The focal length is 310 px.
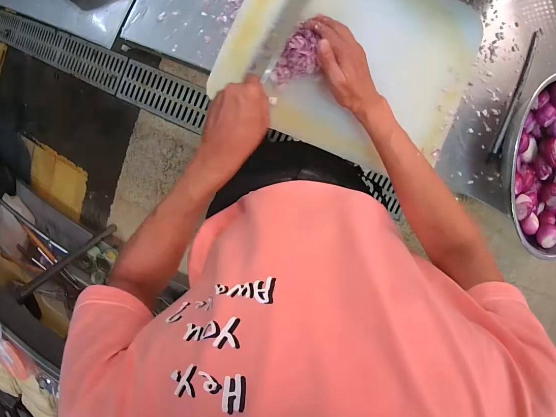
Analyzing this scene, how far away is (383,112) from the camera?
391 mm

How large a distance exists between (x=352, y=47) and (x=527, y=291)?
105.25 inches

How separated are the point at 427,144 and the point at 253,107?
29.6 cm

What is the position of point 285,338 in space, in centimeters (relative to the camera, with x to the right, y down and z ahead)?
(0.4, 8.5, 19.2)

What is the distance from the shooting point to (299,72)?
0.43 m

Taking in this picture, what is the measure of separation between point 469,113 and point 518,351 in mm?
440

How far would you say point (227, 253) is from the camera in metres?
0.30

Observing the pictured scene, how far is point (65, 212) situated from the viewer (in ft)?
5.27

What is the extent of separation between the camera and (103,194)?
153.2 cm

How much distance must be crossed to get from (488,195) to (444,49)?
30.9cm

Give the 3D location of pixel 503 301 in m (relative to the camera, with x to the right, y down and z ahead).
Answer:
(0.216, 0.100, 0.238)

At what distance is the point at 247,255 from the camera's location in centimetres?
27.9

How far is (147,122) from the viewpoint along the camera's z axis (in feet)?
4.62

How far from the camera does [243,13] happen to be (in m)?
0.42

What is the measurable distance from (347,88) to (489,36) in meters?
0.35

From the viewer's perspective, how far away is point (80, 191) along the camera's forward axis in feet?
5.06

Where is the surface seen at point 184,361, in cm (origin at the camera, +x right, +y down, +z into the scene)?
(-6.2, 10.2, 18.3)
